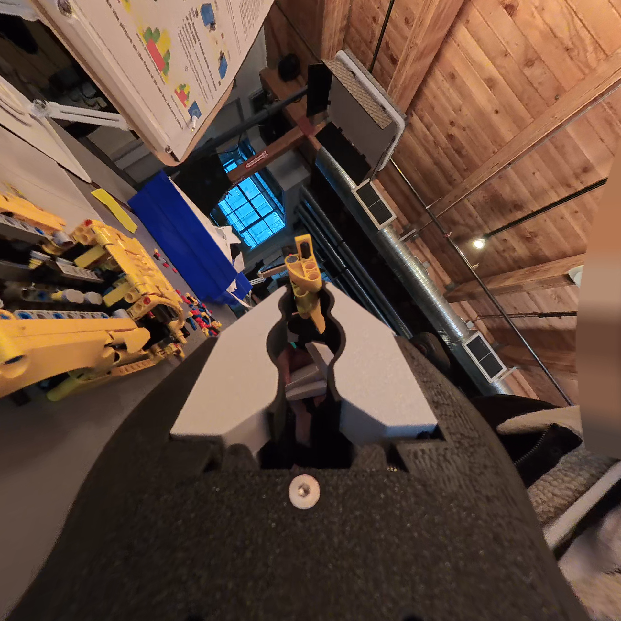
point (49, 479) / point (299, 52) distance (metres): 5.41
closer to viewer point (179, 154) vs point (58, 0): point (58, 0)
point (49, 479) compared to point (437, 246), nearer: point (49, 479)
